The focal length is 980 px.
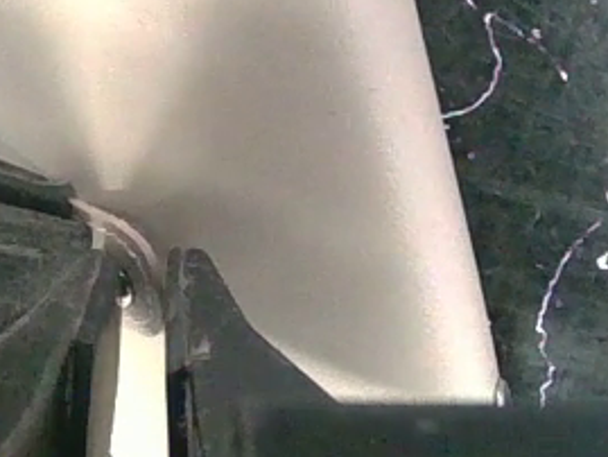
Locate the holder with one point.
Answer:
(247, 100)

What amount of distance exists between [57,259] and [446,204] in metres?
0.057

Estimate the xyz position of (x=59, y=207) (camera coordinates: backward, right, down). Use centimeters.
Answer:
(-14.7, -3.8, -0.3)

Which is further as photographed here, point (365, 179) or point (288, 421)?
point (365, 179)

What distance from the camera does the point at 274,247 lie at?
0.147 m

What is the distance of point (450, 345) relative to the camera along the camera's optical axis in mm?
151

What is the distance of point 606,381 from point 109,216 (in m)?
0.086

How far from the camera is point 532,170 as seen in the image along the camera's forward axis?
0.152 m

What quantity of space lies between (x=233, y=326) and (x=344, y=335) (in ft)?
0.156

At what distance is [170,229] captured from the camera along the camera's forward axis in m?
0.151

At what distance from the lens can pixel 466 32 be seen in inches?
5.59

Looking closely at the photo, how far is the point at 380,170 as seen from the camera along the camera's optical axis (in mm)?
137

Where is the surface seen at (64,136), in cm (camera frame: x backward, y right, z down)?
(-14.9, -3.7, -1.4)

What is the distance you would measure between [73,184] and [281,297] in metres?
0.037

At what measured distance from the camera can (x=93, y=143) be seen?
0.482ft

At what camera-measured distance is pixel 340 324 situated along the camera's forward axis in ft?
0.497
